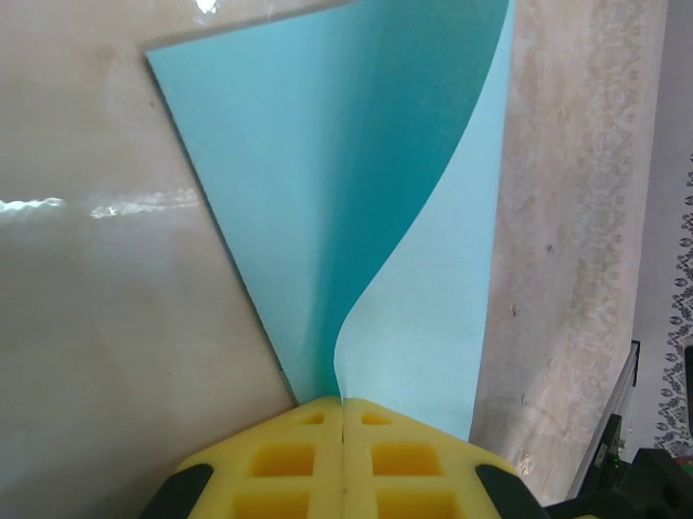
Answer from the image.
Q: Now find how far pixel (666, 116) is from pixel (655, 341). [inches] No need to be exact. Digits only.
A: 13
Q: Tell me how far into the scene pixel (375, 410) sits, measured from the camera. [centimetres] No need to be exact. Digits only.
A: 8
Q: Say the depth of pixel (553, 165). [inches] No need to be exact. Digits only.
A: 8
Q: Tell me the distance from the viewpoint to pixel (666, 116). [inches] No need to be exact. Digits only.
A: 23
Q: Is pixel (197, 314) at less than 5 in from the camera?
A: yes
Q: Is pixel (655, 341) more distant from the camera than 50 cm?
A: yes
